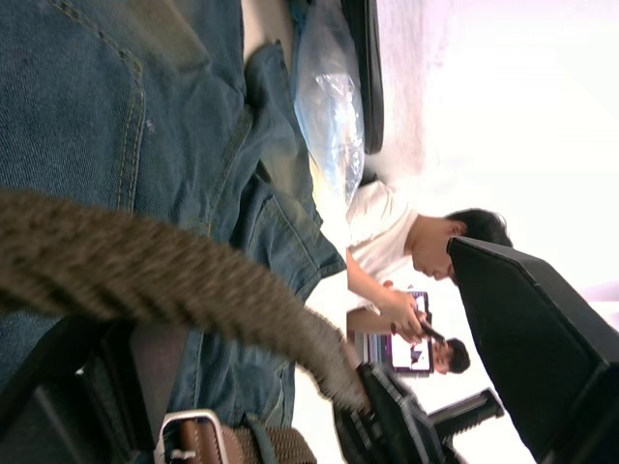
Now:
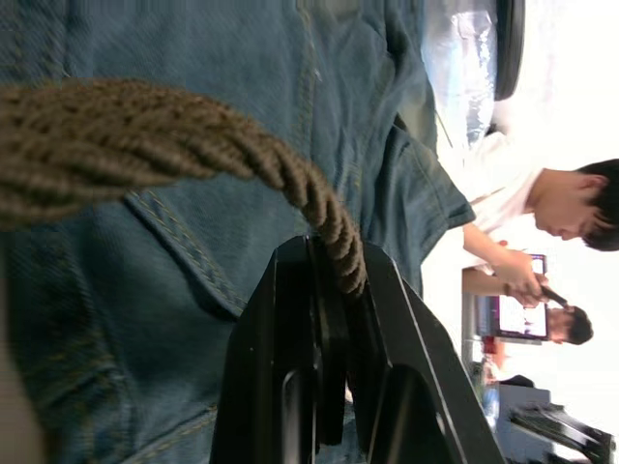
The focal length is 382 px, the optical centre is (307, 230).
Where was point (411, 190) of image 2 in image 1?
[277, 242]
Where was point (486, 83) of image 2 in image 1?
[355, 139]
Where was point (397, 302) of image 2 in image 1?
on the gripper
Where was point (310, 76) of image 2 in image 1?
[138, 127]
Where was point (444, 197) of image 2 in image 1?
[313, 248]
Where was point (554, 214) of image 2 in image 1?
[428, 256]
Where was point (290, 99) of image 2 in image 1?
[106, 151]
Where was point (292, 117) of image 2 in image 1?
[108, 171]
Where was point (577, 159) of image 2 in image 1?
[445, 206]
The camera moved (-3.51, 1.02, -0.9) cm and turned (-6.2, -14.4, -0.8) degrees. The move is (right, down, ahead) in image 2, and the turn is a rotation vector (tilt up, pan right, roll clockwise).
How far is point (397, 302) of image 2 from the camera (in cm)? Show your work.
Same point in image 1: it moves with the camera, so can't triangulate
Depth by eye ≈ 6.6 cm
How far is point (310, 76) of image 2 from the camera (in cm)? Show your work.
Same point in image 1: (138, 127)
Lens distortion: small
Without the rotation = (138, 127) rotated by (6.2, 14.4, 0.8) degrees = (241, 89)
Shift in x = 241 - 310 = -69 px
Pixels from centre = 241 - 307 = -66 px
Depth = (focal length * move right - pixels from centre * move ahead) / shift = (382 * (-3.51) - (-66) * (-0.9)) / (-69) = (-1340.82 - 59.4) / (-69) = -1400.22 / (-69) = 20.3 cm
